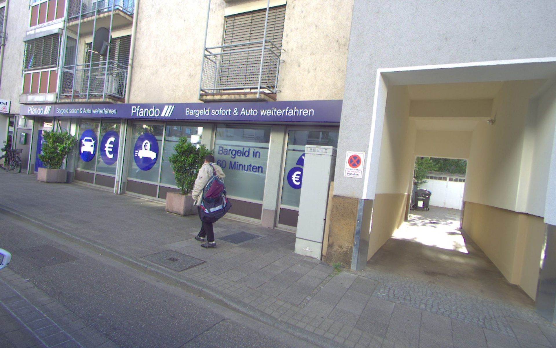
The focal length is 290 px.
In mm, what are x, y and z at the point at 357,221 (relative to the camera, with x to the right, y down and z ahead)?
(1236, 597, 4528)

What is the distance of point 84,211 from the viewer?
6.72m

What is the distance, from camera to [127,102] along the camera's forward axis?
9590mm

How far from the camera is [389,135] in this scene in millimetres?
6009

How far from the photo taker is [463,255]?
22.6 feet

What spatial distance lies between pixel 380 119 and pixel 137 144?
8.00 meters

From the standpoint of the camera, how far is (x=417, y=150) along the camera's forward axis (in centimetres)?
1350

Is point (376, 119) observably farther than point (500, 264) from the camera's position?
No

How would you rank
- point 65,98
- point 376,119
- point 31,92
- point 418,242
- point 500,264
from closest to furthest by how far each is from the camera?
point 376,119 → point 500,264 → point 418,242 → point 65,98 → point 31,92

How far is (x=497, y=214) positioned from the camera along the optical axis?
6.71 meters

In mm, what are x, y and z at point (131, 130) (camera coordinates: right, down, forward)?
(-5027, -1678, 9692)

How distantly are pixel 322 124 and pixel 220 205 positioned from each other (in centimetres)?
285

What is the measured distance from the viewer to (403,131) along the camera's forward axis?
26.9ft

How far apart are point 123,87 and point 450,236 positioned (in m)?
12.4

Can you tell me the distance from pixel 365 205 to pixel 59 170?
456 inches

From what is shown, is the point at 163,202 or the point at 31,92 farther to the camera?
the point at 31,92

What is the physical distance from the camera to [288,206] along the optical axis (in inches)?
268

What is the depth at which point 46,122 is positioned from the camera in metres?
13.1

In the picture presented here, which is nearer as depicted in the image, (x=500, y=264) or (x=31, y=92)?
(x=500, y=264)

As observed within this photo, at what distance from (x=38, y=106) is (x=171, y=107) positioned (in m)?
7.70

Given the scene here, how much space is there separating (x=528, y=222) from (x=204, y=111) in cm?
712

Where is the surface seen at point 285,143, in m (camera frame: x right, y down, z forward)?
(0.15, -0.87, 6.90)

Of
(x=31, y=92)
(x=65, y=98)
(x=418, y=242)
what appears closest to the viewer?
(x=418, y=242)
